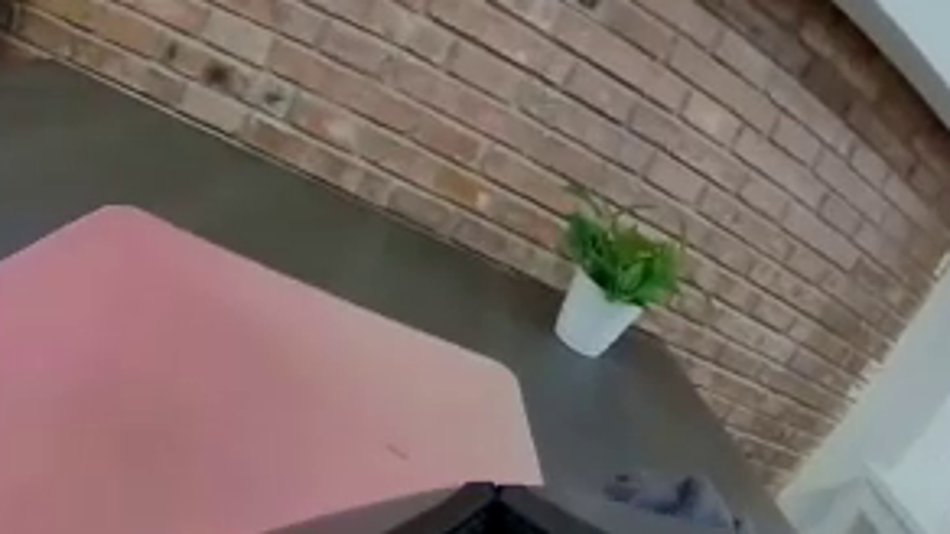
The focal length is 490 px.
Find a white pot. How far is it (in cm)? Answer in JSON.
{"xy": [590, 320], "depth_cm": 64.6}
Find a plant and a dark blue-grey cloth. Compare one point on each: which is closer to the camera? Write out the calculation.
Plant: at (632, 265), depth ≈ 64.6 cm
Dark blue-grey cloth: at (668, 496), depth ≈ 18.2 cm
Depths: 18.2 < 64.6
Answer: dark blue-grey cloth
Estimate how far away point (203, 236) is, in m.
0.444
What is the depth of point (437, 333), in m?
0.517
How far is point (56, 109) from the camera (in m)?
0.493
